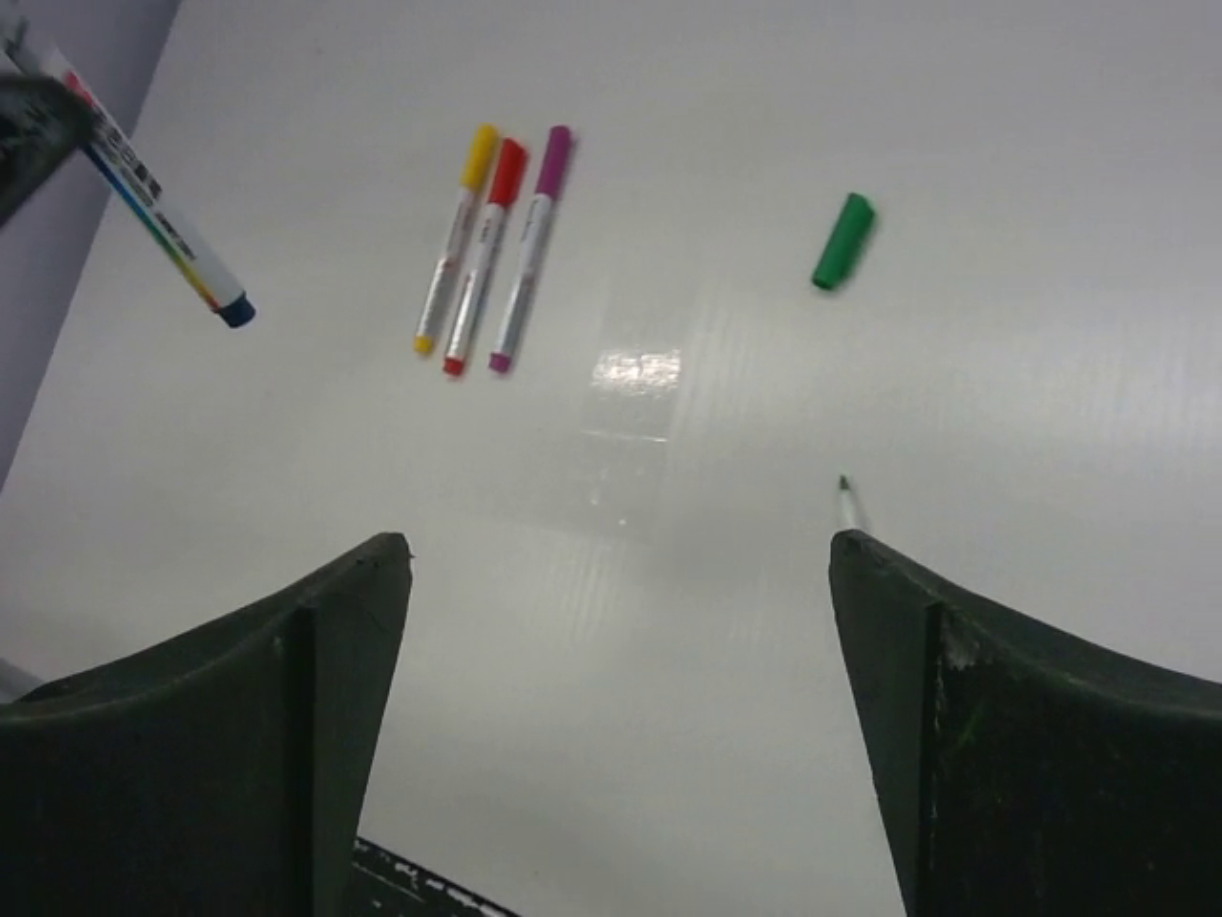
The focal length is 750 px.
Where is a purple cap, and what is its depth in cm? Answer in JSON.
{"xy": [562, 138], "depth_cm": 41.0}
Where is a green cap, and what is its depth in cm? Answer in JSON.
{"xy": [854, 224], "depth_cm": 31.8}
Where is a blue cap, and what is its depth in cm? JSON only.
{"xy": [239, 310], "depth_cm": 21.0}
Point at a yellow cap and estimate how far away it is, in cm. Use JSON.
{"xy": [485, 138], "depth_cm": 43.7}
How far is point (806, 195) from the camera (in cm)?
34.2
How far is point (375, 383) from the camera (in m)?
0.438
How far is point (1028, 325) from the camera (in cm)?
28.5
